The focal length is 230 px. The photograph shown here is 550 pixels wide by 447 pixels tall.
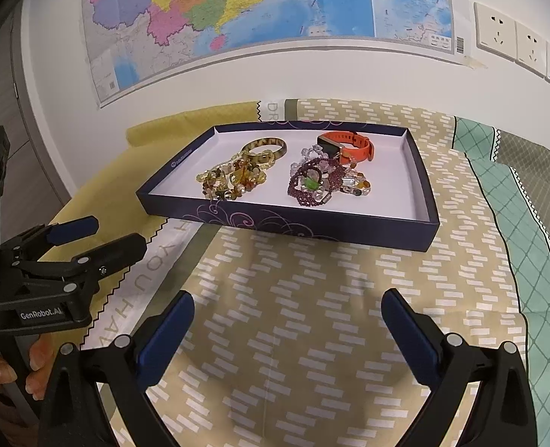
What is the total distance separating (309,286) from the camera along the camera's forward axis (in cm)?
15.4

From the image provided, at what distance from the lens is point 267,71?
0.347 metres

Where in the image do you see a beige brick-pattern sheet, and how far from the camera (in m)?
(323, 342), 0.123 m

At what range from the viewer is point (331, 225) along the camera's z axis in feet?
0.549

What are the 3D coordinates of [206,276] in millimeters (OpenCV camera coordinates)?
(-54, 41, 174)

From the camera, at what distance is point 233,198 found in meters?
0.235

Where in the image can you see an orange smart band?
(356,143)

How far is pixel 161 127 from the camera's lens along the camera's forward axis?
0.473 metres

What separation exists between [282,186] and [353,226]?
10.3 cm

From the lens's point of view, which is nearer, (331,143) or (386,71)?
(331,143)

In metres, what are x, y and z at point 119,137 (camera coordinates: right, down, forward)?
(-0.504, -0.276, 0.588)

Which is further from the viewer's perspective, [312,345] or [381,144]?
[381,144]

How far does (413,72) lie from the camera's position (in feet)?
0.852

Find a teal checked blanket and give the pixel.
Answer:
(541,254)

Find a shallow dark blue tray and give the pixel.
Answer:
[323, 230]

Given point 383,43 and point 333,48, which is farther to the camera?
point 333,48

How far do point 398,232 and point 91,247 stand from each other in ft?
1.088

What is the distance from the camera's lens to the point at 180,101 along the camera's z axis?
0.444 m

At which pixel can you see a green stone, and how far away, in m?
(311,185), 0.213 m

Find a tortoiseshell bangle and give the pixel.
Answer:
[270, 146]

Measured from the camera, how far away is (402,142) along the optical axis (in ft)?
0.864

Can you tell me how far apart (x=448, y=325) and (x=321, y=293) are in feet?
0.300

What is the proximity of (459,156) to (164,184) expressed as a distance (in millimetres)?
397
